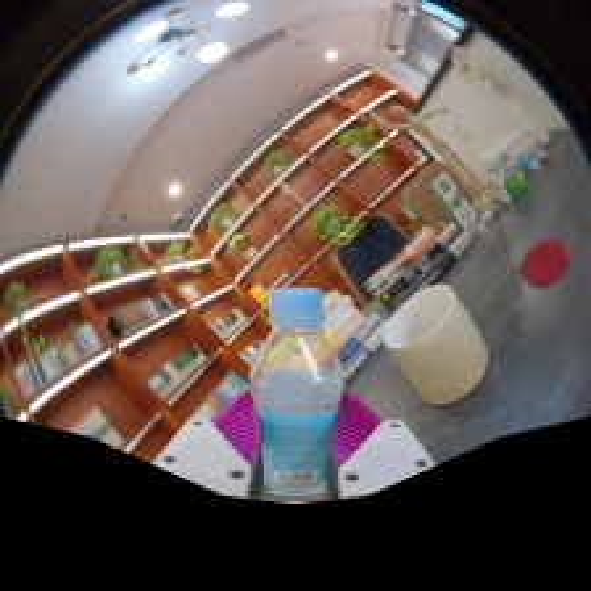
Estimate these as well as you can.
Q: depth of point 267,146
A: 2.16 meters.
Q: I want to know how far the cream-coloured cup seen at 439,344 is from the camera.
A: 0.15 meters.
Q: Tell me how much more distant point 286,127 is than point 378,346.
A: 1.69 meters.
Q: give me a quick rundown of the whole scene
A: A clear bottle with a blue cap and label is held at the gripper, next to a grey table with a cream cylindrical cup, a red disc and some books on it. Behind are wooden shelves with lit edges, holding books and green plants. The ceiling has a multi-lamp light fixture and a few spotlights.
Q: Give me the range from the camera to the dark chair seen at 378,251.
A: 0.98 meters.
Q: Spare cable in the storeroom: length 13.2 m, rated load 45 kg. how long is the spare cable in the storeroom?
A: The spare cable is 13.2 m long.
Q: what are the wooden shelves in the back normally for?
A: Storing and displaying books and plants
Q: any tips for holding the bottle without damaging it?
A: Grip it around the middle with light, even pressure so the thin plastic doesn't get crushed.
